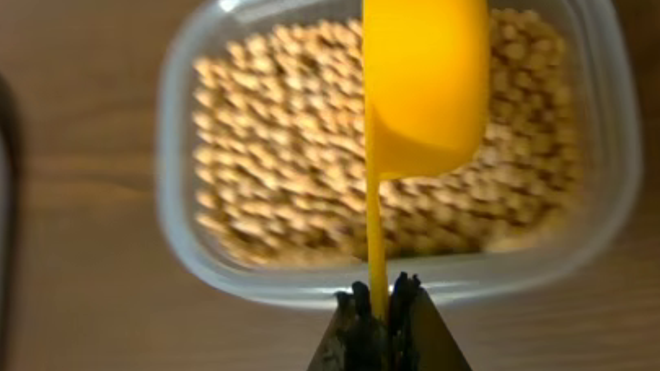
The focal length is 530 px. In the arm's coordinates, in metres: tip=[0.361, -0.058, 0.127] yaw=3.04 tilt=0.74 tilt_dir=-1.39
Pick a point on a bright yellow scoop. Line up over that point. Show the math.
Bright yellow scoop: at (427, 44)
Where the gripper would land: (448, 316)
Offset right in the image ≈ 0.011 m (measured parallel to the ground, though from here the point appears left of the landing spot)
Offset up in the image ≈ 0.061 m
Image right, in the arm's axes = (cos(yaw), sin(yaw)) = (cos(3.04), sin(3.04)) = (-0.995, 0.101)
Image up, in the arm's axes = (-sin(yaw), cos(yaw)) = (-0.101, -0.995)
Move = offset right * image right + offset up * image up = 0.011 * (-0.995, 0.101) + 0.061 * (-0.101, -0.995) = (-0.017, -0.060) m
Target = tip + move = (0.361, -0.058) + (-0.017, -0.060) = (0.344, -0.118) m
Distance to move = sqrt((-0.017)^2 + (-0.060)^2) = 0.062 m
Lined up before moving (within 0.02 m)? 0.062 >= 0.02, so no
